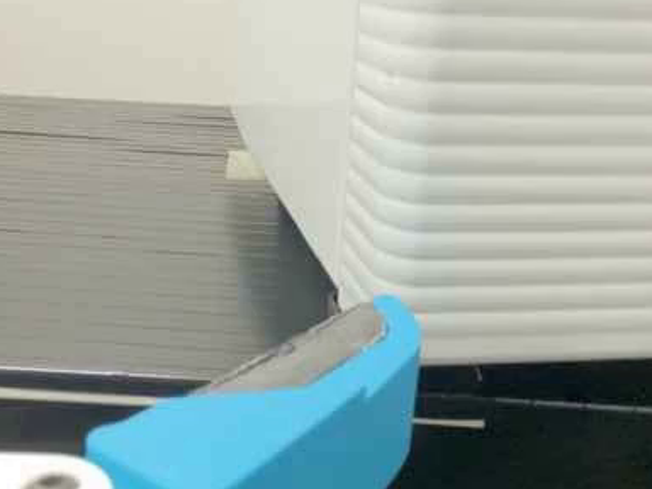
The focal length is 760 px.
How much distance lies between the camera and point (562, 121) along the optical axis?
0.178 meters

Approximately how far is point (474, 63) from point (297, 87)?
0.120 meters

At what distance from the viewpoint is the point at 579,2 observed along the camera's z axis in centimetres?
16.7

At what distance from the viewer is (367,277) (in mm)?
197

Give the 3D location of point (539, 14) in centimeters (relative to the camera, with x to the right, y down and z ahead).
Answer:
(4.6, -5.0, 16.7)

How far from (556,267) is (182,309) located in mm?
175

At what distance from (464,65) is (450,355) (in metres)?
0.075

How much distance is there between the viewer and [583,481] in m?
0.490

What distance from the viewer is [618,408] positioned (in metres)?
0.270

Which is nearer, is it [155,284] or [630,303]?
[630,303]

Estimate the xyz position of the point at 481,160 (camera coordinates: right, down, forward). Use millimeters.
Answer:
(36, -20, 178)

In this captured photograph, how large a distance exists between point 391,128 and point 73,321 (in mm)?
183

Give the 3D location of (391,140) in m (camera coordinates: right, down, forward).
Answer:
(0.015, -0.024, 0.178)

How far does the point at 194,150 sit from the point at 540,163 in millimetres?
449

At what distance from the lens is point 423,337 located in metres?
0.196

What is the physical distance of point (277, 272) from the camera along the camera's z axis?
0.369 m

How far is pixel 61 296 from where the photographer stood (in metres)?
0.328

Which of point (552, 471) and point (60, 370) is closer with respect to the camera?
point (60, 370)

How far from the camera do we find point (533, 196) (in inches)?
7.26

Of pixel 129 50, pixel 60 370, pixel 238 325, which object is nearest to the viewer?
pixel 60 370

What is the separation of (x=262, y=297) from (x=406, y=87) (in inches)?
7.30

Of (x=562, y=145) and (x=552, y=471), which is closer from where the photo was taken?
(x=562, y=145)

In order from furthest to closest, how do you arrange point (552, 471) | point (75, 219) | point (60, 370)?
point (552, 471) → point (75, 219) → point (60, 370)
